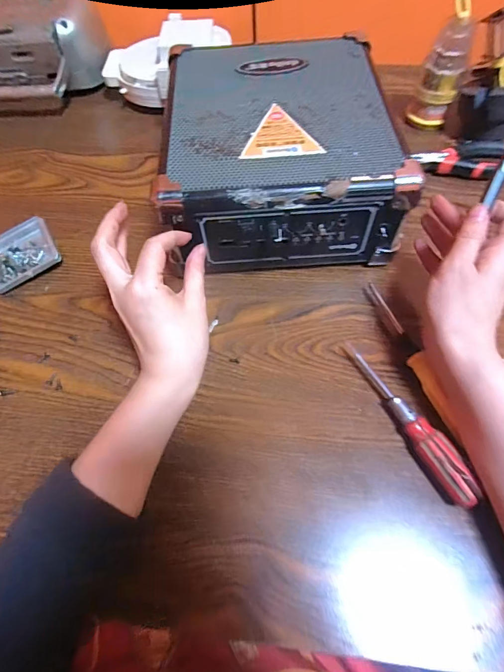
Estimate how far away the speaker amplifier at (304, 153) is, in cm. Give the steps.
Edge pixels: (153, 185), (424, 184)
Actual size across the line of sight ~ 26.5 cm
Size in pixels = sqrt((424 - 153)**2 + (185 - 184)**2) = 271 px
Focal length ~ 370 px
Distance = focal length * actual size / size in pixels = 370 * 26.5 / 271 = 36.2 cm
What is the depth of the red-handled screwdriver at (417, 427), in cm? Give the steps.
Edge pixels: (348, 346), (463, 508)
Actual size across the line of sight ~ 15.3 cm
Size in pixels = sqrt((463 - 348)**2 + (508 - 346)**2) = 199 px
Distance = focal length * actual size / size in pixels = 370 * 15.3 / 199 = 28.4 cm
